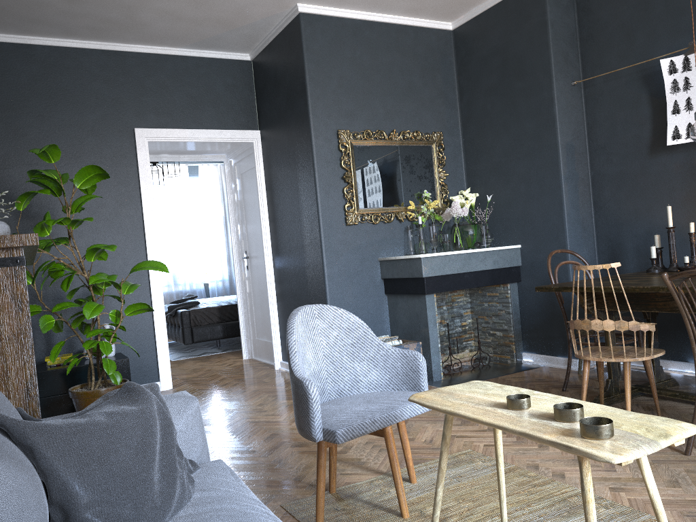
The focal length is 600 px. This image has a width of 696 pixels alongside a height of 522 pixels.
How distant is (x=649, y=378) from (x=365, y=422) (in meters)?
1.77

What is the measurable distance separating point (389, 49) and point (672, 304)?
3.16m

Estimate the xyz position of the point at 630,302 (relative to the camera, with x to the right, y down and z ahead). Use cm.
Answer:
(154, 17, 328)

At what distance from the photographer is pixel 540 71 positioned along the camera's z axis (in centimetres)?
458

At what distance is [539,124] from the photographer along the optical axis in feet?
15.2

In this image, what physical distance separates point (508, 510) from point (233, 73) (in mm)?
4667

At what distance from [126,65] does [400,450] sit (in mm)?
4057

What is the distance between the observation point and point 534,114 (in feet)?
15.3

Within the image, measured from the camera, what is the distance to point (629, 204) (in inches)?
171

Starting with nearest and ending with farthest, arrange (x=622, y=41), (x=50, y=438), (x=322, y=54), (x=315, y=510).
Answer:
(x=50, y=438) → (x=315, y=510) → (x=622, y=41) → (x=322, y=54)

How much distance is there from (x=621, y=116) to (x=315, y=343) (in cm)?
312

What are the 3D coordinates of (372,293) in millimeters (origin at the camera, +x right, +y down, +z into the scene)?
(205, 187, 4969)

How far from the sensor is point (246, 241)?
6414mm

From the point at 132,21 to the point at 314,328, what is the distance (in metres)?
3.46

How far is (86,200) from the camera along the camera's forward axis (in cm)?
396

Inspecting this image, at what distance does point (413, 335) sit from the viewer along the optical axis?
187 inches

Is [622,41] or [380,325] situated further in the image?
[380,325]

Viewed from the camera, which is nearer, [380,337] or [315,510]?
[315,510]

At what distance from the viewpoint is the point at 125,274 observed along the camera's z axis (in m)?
5.14

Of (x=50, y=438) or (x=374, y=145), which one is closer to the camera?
(x=50, y=438)

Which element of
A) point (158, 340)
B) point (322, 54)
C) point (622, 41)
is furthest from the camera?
point (158, 340)

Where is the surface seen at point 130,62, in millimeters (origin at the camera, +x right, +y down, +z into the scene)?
(-1876, -1801, 5207)

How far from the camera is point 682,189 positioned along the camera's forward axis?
13.1ft
